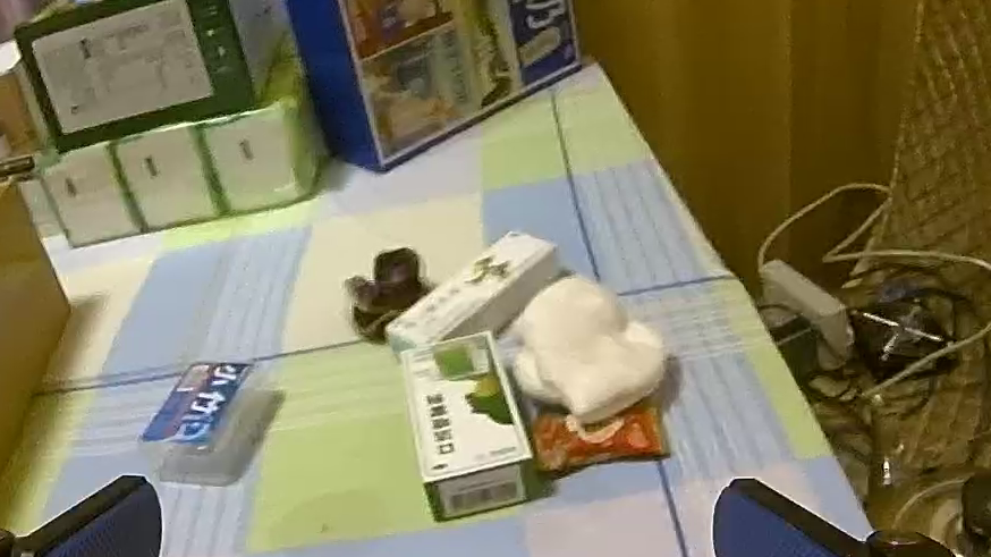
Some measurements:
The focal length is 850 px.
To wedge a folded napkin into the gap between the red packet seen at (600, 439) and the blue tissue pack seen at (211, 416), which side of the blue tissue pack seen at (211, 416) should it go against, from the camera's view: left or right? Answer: right
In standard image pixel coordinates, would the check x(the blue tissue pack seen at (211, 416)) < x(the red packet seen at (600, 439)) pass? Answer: yes
